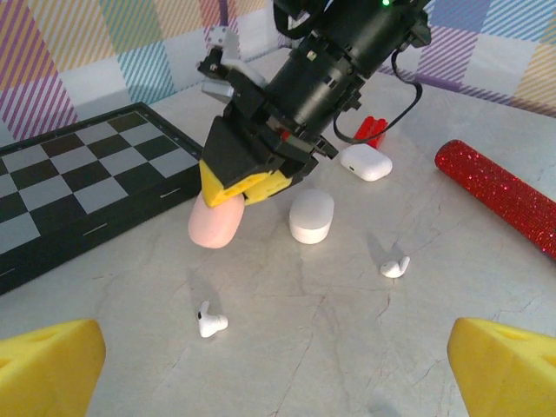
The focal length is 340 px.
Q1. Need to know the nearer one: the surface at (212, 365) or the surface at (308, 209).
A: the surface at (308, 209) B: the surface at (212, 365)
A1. B

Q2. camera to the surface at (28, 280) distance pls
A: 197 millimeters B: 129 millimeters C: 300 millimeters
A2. C

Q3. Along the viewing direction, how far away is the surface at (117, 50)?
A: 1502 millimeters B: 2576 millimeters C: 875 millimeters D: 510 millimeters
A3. D

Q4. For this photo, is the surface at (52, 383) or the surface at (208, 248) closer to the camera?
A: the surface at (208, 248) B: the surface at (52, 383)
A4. B

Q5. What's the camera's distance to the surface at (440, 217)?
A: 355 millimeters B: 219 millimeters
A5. A

